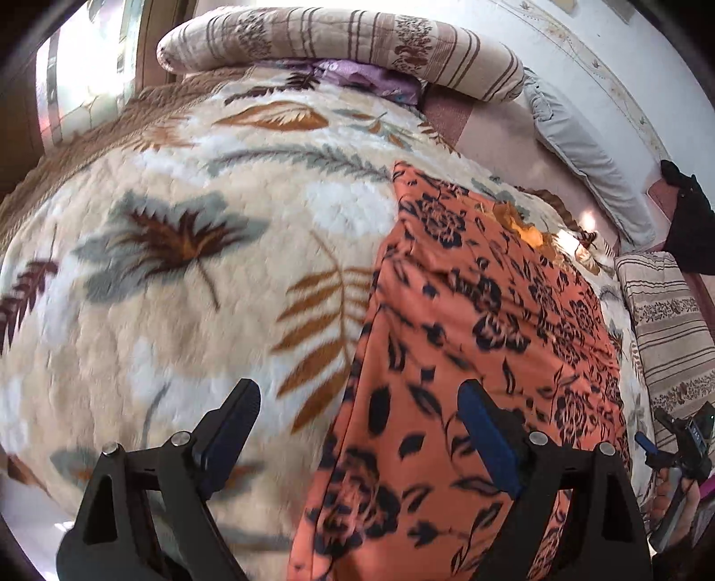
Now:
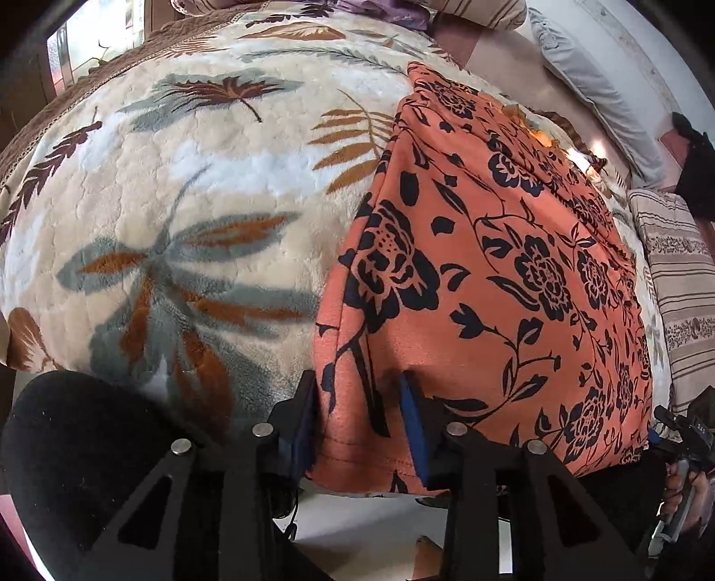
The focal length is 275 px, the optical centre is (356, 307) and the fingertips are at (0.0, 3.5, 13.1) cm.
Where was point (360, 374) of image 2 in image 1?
out of view
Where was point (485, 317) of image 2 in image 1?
[441, 523]
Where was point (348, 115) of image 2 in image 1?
[318, 284]
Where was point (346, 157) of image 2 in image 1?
[312, 371]
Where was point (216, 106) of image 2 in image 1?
[169, 274]
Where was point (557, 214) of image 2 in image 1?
[541, 364]
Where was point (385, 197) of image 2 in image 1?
[351, 441]
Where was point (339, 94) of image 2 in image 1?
[310, 240]
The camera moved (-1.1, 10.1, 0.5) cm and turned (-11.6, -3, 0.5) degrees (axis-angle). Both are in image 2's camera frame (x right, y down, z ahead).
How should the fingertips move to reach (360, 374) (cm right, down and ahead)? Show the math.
Match in image 1: out of view, so can't triangulate
Depth ≈ 10.4 cm
Right of the camera = (x − centre x) × depth / focal length = (360 − 356) × 10.4 / 275 = 0.2 cm
Down from the camera = (y − centre y) × depth / focal length = (374 − 307) × 10.4 / 275 = 2.5 cm
From the fingertips = (right, down, depth) − fingertips = (0.2, 2.5, 10.4) − (0.0, 3.5, 13.1) = (0.2, -1.0, -2.7) cm
Between the fingers? maybe
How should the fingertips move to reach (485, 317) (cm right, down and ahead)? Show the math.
Match in image 1: (441, 523)
Lens distortion: too large to triangulate
Depth ≈ 14.2 cm
Right of the camera ≈ 7.2 cm
Down from the camera ≈ 0.6 cm
From the fingertips = (right, down, depth) − fingertips = (7.2, 0.6, 14.2) − (0.0, 3.5, 13.1) = (7.2, -2.9, 1.1) cm
Between the fingers? no
